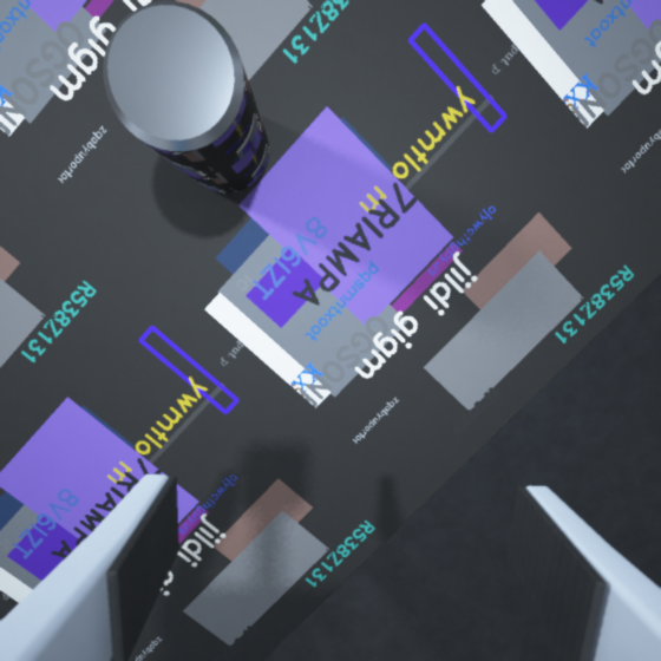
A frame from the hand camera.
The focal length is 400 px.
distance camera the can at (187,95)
~7.5 inches

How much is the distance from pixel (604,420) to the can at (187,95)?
~59.2 inches

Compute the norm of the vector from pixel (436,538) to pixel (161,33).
~57.9 inches

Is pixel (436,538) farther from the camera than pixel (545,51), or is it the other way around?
pixel (436,538)

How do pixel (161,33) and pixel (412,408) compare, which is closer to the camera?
pixel (161,33)

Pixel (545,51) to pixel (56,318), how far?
~17.1 inches

